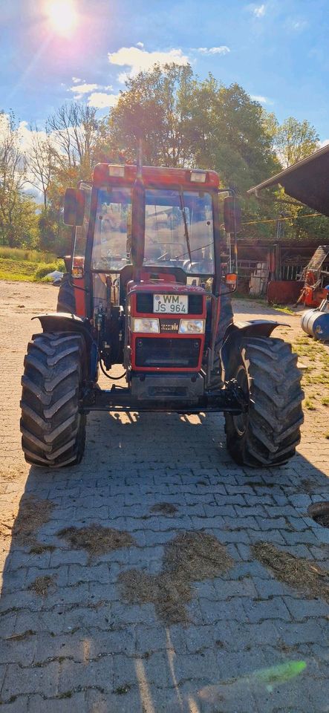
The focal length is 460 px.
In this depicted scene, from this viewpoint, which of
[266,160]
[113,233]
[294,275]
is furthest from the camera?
[266,160]

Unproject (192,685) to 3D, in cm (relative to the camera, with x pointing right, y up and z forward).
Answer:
(12, -143, 203)

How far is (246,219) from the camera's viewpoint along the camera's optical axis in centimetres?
2720

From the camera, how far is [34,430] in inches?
136

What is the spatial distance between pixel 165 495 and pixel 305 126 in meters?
48.3

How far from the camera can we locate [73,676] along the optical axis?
204 cm

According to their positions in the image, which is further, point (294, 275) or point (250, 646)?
point (294, 275)

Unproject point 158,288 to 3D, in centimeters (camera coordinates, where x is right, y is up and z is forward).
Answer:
(-5, 52, 354)

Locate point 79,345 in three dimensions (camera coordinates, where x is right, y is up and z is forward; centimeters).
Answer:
(-70, 9, 378)

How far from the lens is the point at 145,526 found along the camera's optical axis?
3164mm

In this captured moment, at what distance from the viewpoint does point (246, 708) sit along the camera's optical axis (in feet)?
6.35

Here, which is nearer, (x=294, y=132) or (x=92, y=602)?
(x=92, y=602)

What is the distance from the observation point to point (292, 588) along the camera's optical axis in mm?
2637

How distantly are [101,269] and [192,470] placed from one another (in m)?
2.09

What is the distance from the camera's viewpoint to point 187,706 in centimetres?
193

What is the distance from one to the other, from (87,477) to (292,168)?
530 centimetres

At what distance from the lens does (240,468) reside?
408 cm

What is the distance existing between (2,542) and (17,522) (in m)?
0.23

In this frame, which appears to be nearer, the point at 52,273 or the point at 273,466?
the point at 273,466

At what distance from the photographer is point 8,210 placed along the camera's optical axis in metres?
45.0

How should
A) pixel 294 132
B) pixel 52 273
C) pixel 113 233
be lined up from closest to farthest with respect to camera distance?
pixel 113 233
pixel 52 273
pixel 294 132

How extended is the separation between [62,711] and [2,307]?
41.9ft

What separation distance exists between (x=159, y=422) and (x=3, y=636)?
307 centimetres
